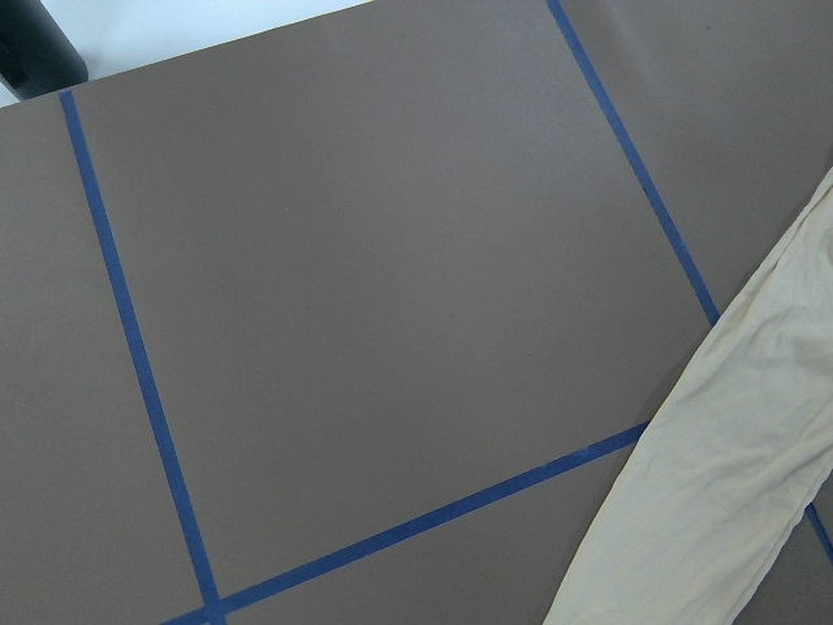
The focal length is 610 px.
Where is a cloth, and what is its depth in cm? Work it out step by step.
Location: (721, 475)
Endpoints: (675, 389), (822, 483)
Apparent size = √((822 - 675)² + (483 - 389)²) = 174 px
Real size ≈ 12.1 cm
Distance = focal length · real size / apparent size = 610 · 12.1 / 174 = 42.4 cm
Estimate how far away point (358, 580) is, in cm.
39.5
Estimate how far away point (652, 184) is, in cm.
47.8
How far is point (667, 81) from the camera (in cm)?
50.2
